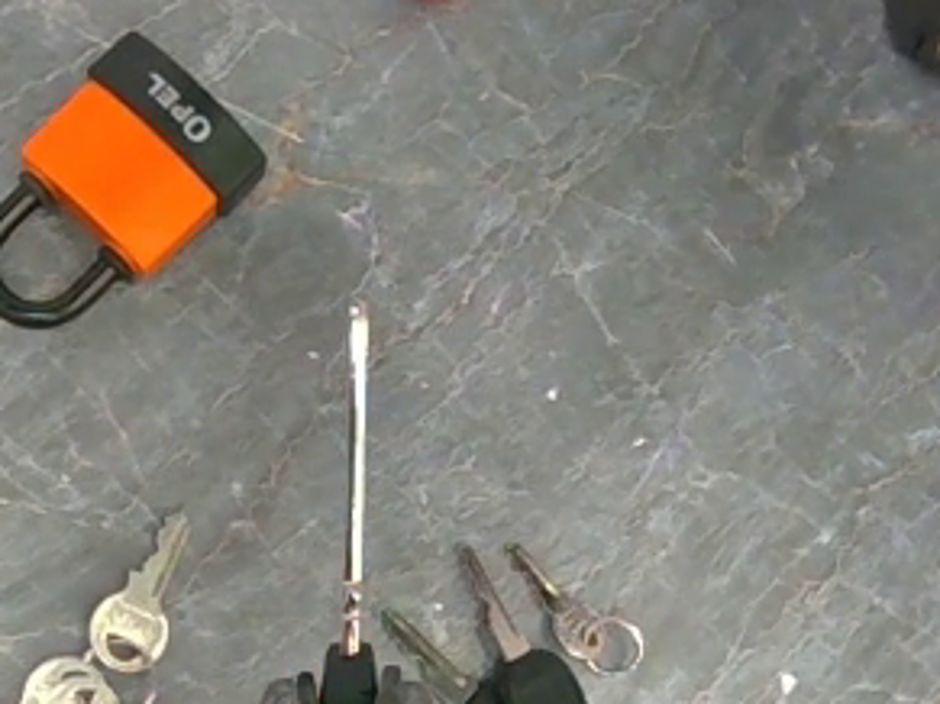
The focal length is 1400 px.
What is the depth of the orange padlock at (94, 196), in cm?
32.5
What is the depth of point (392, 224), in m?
0.363
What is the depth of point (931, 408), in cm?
38.6
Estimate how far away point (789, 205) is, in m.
0.387
